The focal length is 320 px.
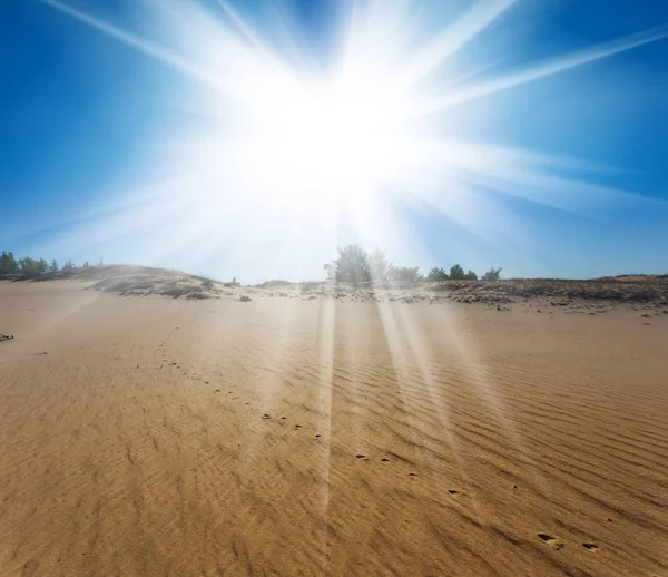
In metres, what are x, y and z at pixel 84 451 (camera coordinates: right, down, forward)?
(-3.13, 2.04, 4.04)

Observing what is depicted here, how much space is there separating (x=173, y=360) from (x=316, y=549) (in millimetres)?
7079

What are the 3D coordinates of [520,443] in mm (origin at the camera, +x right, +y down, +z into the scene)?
(2264, 1886, 3912)

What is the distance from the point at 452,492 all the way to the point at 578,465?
5.12 feet

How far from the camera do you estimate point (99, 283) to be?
88.2 ft

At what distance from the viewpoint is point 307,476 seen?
340 centimetres

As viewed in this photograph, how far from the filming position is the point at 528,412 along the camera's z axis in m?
4.85

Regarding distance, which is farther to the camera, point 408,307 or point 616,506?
point 408,307

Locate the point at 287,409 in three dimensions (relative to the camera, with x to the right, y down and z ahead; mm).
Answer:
(-739, 1932, 5152)

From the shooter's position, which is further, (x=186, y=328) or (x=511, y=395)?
(x=186, y=328)

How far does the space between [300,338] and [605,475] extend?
8.62 metres

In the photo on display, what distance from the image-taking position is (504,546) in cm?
247

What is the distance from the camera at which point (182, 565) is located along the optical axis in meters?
2.40

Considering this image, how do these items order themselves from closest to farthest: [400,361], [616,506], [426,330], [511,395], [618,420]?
[616,506] → [618,420] → [511,395] → [400,361] → [426,330]

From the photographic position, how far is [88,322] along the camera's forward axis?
602 inches

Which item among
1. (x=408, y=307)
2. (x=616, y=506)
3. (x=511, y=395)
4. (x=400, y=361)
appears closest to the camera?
(x=616, y=506)

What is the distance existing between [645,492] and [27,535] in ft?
18.2

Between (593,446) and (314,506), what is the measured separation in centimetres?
341

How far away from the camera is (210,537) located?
262 centimetres

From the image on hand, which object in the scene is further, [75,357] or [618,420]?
[75,357]

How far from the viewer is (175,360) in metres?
8.32

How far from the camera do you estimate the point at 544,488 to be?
122 inches

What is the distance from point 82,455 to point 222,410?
69.3 inches
